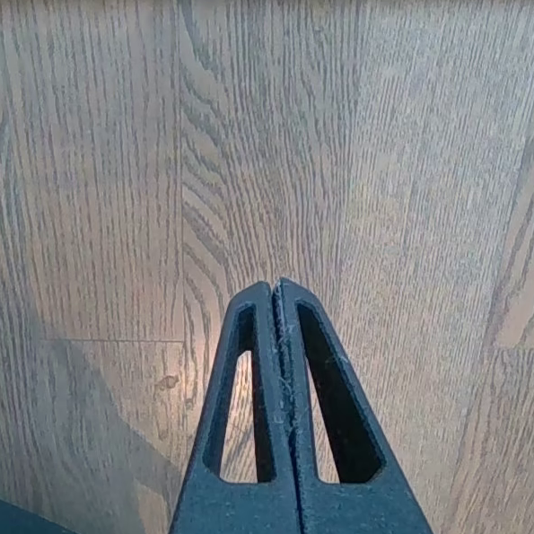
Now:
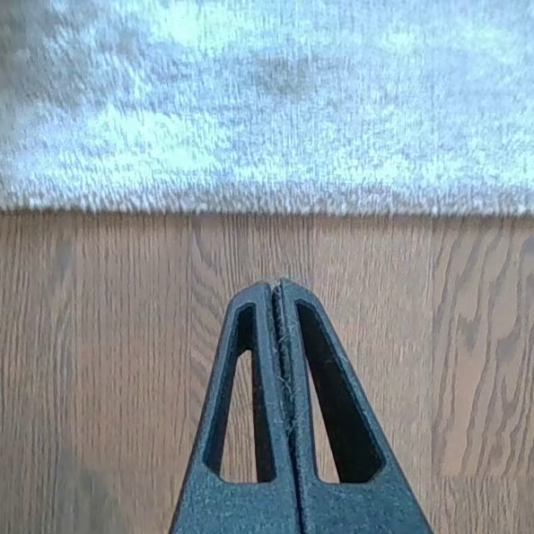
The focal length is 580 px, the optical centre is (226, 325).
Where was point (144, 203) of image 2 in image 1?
out of view
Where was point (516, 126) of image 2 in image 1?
out of view
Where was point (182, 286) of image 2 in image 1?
[166, 97]
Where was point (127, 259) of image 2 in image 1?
[82, 54]
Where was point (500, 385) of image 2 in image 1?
out of view
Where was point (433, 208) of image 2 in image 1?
out of view
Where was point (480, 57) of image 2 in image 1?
out of view
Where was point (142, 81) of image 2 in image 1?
out of view
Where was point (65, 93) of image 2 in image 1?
out of view
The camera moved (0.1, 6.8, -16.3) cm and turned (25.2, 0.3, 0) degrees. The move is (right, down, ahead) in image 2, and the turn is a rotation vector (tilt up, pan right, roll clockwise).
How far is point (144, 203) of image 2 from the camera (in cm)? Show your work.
Match in image 1: out of view, so can't triangulate
Depth ≈ 59.8 cm
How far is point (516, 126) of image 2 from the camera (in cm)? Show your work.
Match in image 1: out of view, so can't triangulate
Depth ≈ 59.4 cm
